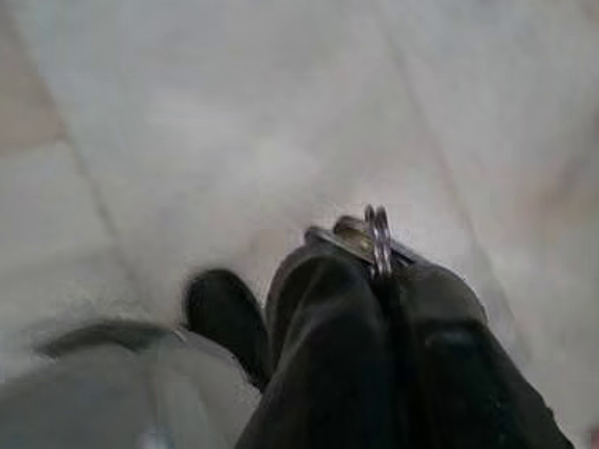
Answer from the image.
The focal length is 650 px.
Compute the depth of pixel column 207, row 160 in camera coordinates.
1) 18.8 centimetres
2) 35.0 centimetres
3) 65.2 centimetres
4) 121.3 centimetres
3) 65.2 centimetres
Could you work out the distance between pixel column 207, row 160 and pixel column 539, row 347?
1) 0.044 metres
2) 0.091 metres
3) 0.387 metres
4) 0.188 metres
3) 0.387 metres
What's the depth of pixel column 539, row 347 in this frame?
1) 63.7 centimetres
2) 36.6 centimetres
1) 63.7 centimetres
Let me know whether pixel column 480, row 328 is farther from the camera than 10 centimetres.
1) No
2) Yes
1) No
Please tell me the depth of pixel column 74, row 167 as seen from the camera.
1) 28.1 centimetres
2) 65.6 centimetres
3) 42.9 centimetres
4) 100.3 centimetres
2) 65.6 centimetres
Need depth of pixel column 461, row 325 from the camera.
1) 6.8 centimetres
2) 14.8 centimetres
1) 6.8 centimetres
